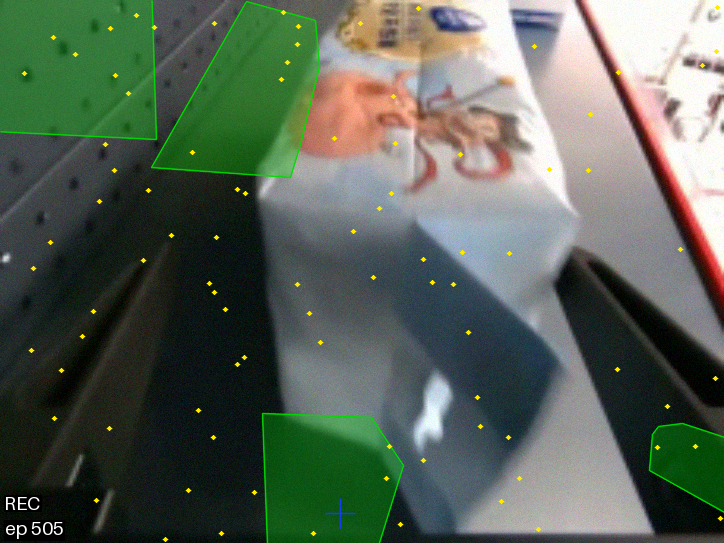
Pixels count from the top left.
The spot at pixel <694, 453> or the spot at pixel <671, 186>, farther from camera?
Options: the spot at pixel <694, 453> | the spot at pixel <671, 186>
the spot at pixel <671, 186>
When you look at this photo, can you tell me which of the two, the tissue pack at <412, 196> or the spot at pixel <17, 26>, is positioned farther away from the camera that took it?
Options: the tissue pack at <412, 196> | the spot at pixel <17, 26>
the spot at pixel <17, 26>
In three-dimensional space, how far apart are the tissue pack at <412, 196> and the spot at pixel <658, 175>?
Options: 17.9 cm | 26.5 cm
26.5 cm
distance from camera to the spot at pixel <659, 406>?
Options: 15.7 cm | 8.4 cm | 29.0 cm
8.4 cm
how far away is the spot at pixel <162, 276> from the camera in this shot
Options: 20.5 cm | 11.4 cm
11.4 cm
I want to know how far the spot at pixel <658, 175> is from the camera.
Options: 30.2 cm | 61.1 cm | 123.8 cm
30.2 cm
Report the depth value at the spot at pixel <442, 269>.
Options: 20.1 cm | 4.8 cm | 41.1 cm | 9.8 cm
9.8 cm
